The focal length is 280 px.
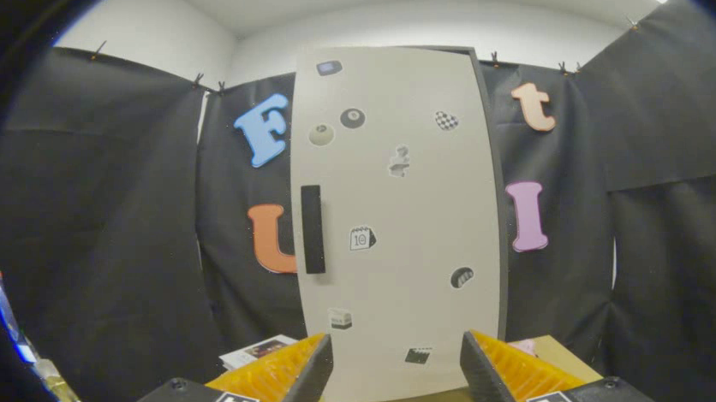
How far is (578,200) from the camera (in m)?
0.888

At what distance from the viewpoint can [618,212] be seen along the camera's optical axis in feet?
2.523

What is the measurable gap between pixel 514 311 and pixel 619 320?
0.524m

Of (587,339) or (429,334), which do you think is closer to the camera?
(429,334)

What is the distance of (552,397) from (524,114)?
1.227 metres

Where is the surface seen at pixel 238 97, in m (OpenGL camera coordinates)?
(-0.618, 0.619, -1.261)

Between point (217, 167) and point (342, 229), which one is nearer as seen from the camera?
point (342, 229)

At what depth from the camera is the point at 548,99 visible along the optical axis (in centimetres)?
96.4

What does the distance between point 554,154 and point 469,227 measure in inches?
32.97

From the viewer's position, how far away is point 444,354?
0.383m

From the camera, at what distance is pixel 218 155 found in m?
1.228

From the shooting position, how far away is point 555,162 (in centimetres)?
92.1

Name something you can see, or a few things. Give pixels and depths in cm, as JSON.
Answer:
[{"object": "shoe cabinet", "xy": [399, 225], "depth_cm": 39.6}, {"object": "dark vertical handle", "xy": [313, 229], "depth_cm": 34.6}]

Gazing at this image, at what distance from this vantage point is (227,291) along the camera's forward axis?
113.8cm

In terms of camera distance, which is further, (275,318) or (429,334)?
(275,318)

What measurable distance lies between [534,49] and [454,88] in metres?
1.209

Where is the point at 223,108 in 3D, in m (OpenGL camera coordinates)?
(-0.707, 0.571, -1.272)

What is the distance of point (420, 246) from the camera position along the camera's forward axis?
0.399 metres
